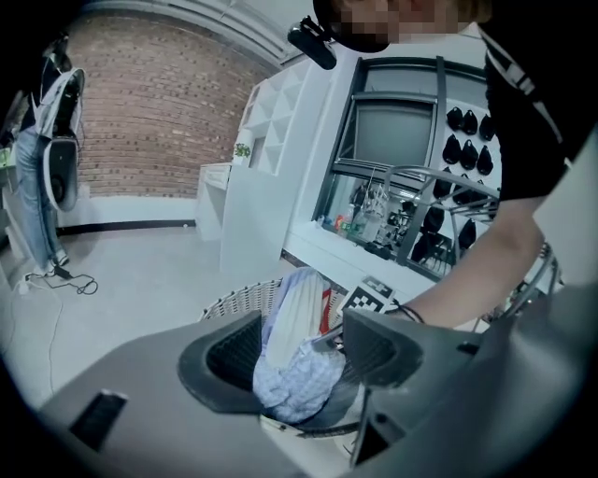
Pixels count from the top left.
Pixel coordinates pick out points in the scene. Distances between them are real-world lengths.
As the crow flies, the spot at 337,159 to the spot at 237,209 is 107.0 centimetres.
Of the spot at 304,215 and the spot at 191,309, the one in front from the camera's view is the spot at 191,309.
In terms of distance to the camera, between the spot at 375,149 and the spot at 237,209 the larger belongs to the spot at 375,149.
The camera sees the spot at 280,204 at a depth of 110.7 centimetres.
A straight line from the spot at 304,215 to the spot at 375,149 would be 102.5 centimetres long.
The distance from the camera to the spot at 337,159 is 126.6 centimetres.
